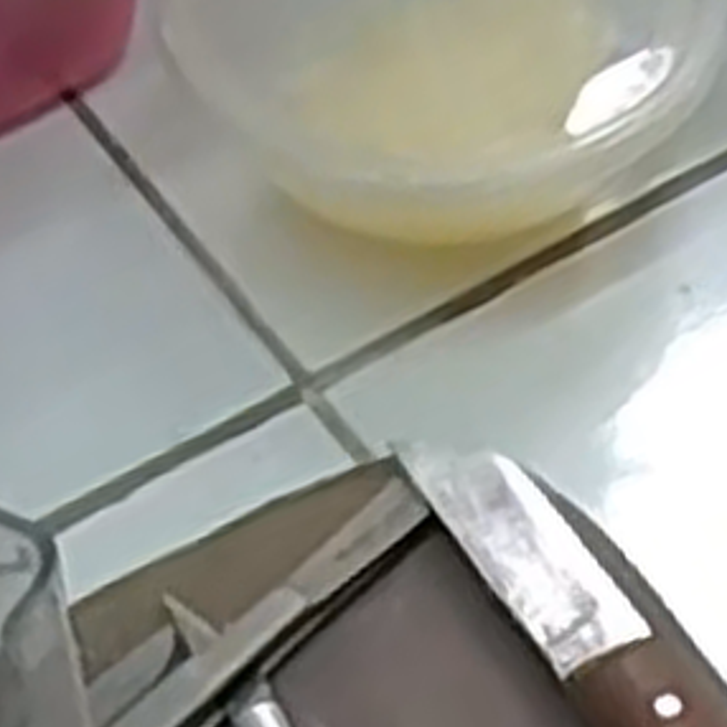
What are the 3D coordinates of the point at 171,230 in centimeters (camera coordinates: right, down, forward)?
(-3.7, -2.6, 36.9)

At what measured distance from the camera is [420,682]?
30.5 centimetres

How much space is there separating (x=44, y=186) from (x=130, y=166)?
0.017 meters

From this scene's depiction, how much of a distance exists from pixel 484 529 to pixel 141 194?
10.4 cm

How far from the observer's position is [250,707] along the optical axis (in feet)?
0.980

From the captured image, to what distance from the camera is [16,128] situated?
38.4 cm

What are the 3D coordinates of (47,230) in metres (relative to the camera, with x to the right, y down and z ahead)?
(-0.059, -0.025, 0.365)

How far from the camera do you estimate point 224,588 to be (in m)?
0.315

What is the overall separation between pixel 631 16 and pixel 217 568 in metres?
0.128

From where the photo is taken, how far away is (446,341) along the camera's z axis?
351 mm

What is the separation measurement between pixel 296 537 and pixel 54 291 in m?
0.074

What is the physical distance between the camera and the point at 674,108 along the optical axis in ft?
1.142

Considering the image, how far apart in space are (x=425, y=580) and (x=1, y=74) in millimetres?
134

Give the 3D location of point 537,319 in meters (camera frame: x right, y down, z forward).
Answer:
(0.032, -0.008, 0.354)

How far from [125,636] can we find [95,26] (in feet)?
0.426

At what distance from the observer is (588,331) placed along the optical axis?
13.89 inches

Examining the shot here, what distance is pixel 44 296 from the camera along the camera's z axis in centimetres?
36.0

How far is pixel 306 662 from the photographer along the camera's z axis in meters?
0.307
